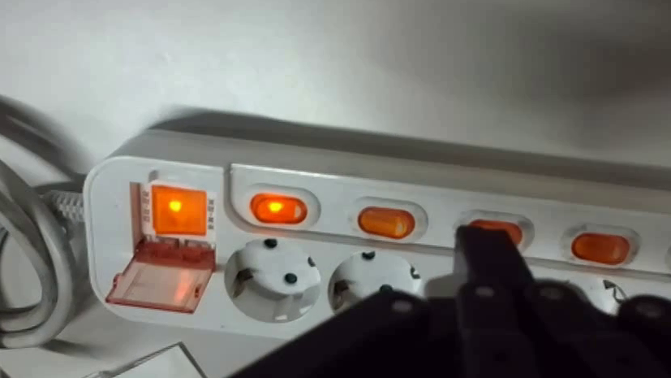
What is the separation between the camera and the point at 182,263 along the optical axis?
0.242m

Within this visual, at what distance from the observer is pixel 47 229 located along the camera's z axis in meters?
0.259

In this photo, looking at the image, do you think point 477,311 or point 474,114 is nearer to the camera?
point 477,311

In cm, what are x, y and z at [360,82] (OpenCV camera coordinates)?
(1.1, -4.4, 24.9)

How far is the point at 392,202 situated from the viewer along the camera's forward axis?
22.8 centimetres

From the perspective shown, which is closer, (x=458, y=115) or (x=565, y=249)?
(x=565, y=249)

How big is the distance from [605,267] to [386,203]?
91mm

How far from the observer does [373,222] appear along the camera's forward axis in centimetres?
23.0

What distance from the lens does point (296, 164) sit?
0.769 ft

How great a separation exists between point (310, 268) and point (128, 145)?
88mm

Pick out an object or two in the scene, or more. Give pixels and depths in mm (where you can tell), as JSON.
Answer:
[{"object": "square main switch", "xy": [178, 209], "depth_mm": 240}, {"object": "cord", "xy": [56, 255]}]

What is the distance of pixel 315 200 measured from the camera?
9.10 inches

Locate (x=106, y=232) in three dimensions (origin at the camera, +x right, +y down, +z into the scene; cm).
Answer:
(-8.9, 1.7, 24.1)

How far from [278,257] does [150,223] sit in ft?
0.176

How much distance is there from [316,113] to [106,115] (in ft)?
0.299

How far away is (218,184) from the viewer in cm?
23.1

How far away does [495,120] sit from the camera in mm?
249
